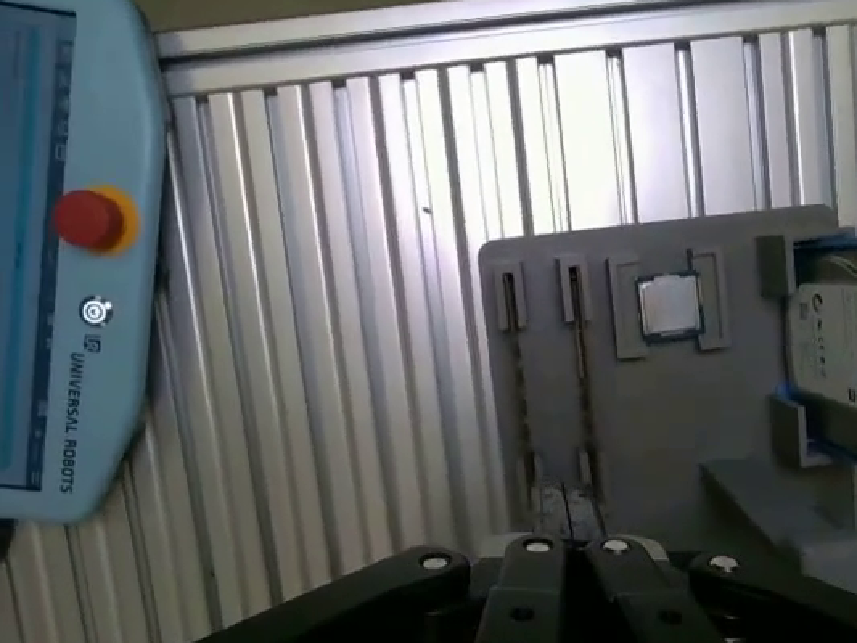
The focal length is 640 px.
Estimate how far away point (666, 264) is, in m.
0.36
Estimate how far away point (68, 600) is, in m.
0.39
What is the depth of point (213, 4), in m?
1.07
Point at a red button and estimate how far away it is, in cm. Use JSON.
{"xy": [87, 219], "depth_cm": 31.9}
